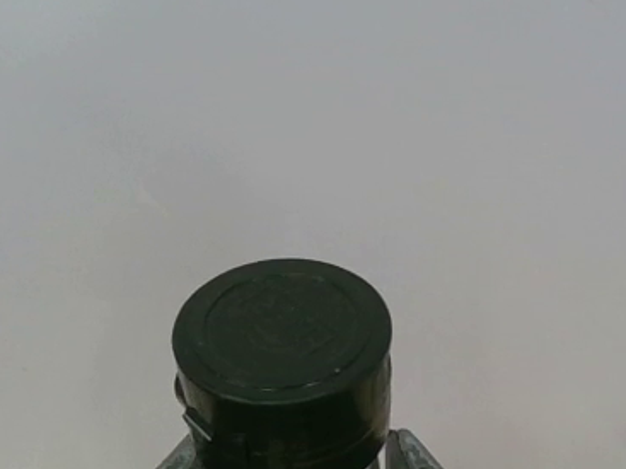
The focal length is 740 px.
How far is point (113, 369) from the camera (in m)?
0.490
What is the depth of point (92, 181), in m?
0.400
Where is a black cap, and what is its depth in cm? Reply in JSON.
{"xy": [282, 326], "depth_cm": 10.3}
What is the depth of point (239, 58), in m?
0.361
